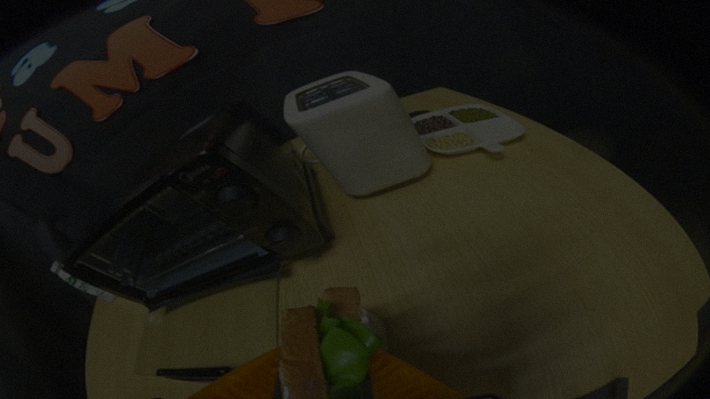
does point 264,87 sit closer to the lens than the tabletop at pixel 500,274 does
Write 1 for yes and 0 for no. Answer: 0
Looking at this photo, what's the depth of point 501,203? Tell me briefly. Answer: Somewhere near 26.0 centimetres.
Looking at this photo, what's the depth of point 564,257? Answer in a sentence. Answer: The depth is 19.5 centimetres.
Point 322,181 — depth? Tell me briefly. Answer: Approximately 39.7 centimetres.
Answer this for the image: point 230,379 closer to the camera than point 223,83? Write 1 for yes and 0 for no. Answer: 1
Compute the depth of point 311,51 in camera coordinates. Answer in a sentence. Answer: I'd estimate 60.6 centimetres.
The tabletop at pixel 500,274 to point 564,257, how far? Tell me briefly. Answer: Just about 6.5 centimetres.
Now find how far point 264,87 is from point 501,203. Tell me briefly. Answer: 62.3 centimetres or so.
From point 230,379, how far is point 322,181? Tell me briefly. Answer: Estimated: 33.3 centimetres.
